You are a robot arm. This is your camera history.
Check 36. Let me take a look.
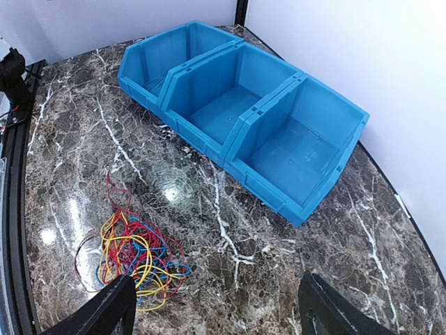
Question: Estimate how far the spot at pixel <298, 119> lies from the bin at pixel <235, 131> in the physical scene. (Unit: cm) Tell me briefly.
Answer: Around 22.0 centimetres.

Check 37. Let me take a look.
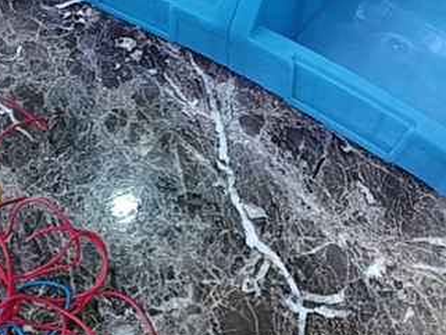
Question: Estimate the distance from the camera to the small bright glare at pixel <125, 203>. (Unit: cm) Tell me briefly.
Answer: 26.3 centimetres.

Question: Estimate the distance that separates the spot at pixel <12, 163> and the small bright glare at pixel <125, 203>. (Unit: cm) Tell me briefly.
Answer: approx 8.0 centimetres

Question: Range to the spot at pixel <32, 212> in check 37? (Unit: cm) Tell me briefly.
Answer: Approximately 25.8 centimetres.

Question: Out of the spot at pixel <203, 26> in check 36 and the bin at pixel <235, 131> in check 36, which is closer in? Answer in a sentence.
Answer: The bin at pixel <235, 131> in check 36 is the nearer one.

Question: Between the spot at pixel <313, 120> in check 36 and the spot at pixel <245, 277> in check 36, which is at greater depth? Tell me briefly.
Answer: The spot at pixel <313, 120> in check 36 sits farther back.

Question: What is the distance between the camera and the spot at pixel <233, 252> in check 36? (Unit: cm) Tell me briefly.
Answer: Looks like 34.0 centimetres.

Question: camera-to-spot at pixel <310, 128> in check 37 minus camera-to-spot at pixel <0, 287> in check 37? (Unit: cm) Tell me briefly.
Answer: By about 6.3 centimetres.

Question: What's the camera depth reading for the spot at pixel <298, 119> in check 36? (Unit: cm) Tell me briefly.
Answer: 49.4 centimetres.

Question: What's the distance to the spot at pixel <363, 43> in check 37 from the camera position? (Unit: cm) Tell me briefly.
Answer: The depth is 33.2 centimetres.

